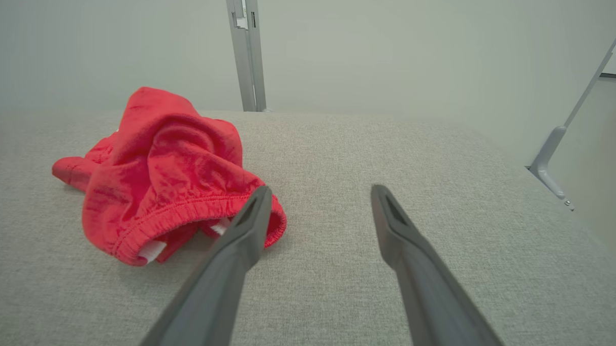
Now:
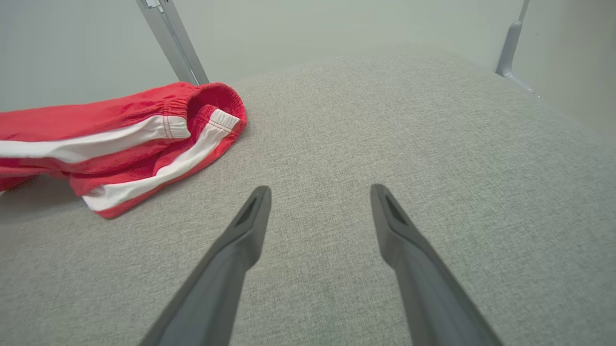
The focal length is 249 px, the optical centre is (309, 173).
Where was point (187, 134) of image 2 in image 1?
moved
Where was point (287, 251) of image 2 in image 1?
[319, 291]
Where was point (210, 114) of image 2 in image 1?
moved
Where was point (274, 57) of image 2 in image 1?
[329, 96]
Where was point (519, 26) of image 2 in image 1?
[562, 131]
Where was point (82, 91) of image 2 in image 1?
[153, 75]
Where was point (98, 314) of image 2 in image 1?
[139, 294]
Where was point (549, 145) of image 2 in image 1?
[573, 265]
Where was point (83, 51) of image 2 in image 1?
[167, 43]
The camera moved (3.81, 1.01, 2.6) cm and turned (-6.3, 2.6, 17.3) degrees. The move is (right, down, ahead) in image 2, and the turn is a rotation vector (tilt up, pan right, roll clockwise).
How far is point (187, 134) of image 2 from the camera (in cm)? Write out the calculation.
Same point in image 1: it moved, so can't triangulate
Estimated depth ≈ 22.5 cm
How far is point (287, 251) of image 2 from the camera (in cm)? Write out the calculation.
Same point in image 1: (319, 291)
Lens distortion: small
Without the rotation = (319, 291) rotated by (6.3, -2.6, -17.3) degrees = (337, 253)
Shift in x = 337 - 287 = 50 px
Pixels from centre = 337 - 309 = 28 px
Depth = (focal length · move right - pixels from centre · move ahead) / shift = (249 · 3.81 - 28 · 2.6) / 50 = (948.69 - 72.8) / 50 = 875.89 / 50 = 17.5 cm
